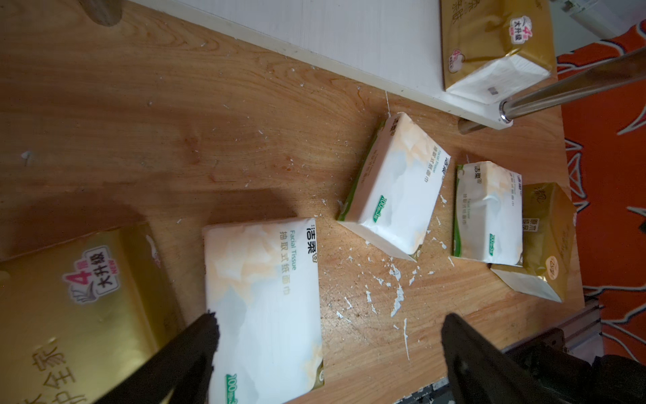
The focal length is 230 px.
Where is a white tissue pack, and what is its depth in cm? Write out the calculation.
Pixel: (488, 229)
Edges: (487, 262), (492, 162)
Size in the image = sqrt((492 - 487)^2 + (262 - 162)^2) = 100 px
Actual size ≈ 13.0 cm
Depth = focal length * actual size / size in the image = 230 * 13.0 / 100 = 29.9 cm
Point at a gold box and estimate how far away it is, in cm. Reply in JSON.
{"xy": [91, 314], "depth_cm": 11.8}
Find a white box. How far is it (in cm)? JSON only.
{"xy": [261, 258], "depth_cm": 17.4}
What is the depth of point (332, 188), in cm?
26.6
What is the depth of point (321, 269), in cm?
25.2
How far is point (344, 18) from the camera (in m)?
0.21
